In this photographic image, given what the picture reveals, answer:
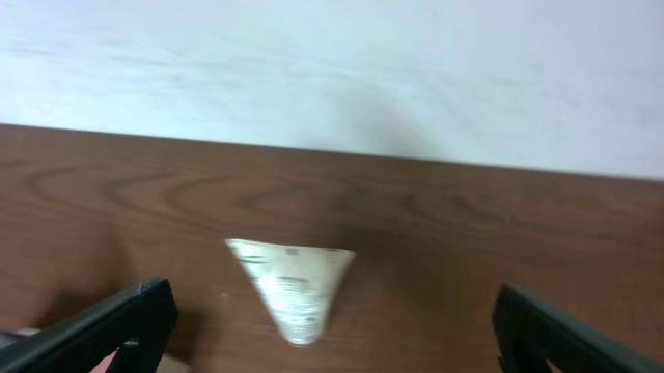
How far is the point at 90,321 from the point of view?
70mm

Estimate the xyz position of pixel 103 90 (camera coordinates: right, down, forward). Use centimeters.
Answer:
(-31.0, -13.0, 45.8)

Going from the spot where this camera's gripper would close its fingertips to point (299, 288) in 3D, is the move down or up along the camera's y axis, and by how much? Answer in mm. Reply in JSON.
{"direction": "down", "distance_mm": 38}

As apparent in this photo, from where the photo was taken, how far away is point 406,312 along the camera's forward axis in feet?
1.275

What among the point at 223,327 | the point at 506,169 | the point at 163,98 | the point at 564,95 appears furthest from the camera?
the point at 506,169

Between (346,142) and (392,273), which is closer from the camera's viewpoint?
(392,273)

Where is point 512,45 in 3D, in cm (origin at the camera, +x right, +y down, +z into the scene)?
(19.5, -14.9, 35.6)

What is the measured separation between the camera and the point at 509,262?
1.400 feet

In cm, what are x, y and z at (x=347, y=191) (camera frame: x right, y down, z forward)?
(2.6, 0.9, 48.3)

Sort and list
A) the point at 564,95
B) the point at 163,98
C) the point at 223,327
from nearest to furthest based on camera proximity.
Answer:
1. the point at 223,327
2. the point at 564,95
3. the point at 163,98

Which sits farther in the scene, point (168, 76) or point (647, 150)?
point (647, 150)

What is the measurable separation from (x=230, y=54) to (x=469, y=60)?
274 mm

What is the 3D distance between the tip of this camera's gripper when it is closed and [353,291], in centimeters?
32.2

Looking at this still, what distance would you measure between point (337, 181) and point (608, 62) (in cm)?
34.4

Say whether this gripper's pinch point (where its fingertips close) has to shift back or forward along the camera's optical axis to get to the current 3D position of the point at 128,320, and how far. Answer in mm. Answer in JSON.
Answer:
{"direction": "back", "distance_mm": 19}

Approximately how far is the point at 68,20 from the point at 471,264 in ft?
1.822

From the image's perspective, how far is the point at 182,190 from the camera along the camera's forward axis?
47.6cm

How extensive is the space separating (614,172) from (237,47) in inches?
22.48

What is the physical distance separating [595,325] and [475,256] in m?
0.146

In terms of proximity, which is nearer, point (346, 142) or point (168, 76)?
point (168, 76)

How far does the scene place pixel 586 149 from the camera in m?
0.473

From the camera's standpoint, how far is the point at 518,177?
504mm

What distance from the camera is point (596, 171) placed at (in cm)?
50.8

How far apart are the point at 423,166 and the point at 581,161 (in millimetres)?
231

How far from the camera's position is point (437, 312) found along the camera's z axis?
1.278 feet

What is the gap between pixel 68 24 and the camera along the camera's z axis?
0.380m

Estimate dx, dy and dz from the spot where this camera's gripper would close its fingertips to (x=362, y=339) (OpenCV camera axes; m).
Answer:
(0.038, 0.136, 0.277)
